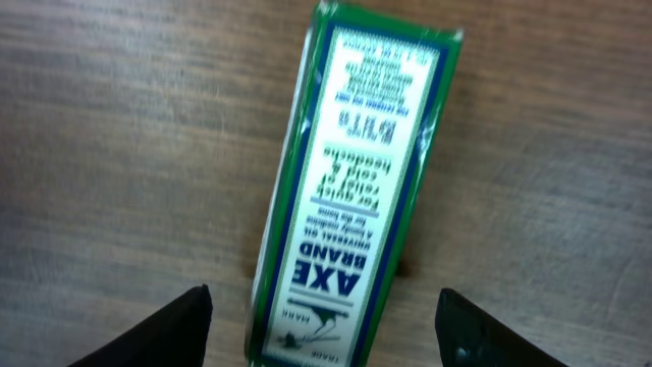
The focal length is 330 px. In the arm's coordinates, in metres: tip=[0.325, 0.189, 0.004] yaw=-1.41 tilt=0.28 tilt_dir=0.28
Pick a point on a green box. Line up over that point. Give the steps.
Green box: at (377, 69)
Spot straight below the gripper: (322, 304)
Error right in the image ≈ 0.012 m
Error up in the image ≈ 0.062 m
Image right, in the arm's axes = (cos(yaw), sin(yaw)) = (cos(-1.41), sin(-1.41)) = (0.160, -0.987)
Image up, in the arm's axes = (-sin(yaw), cos(yaw)) = (0.987, 0.160)
Move = error right × image right + error up × image up = 0.012 × (0.160, -0.987) + 0.062 × (0.987, 0.160) = (0.063, -0.002) m
Target = tip + move = (0.325, 0.189) + (0.063, -0.002) = (0.388, 0.187) m
Distance to move = √(0.063² + (-0.002)²) = 0.063 m
Lined up already (within 0.02 m)? 0.063 ≥ 0.02, so no
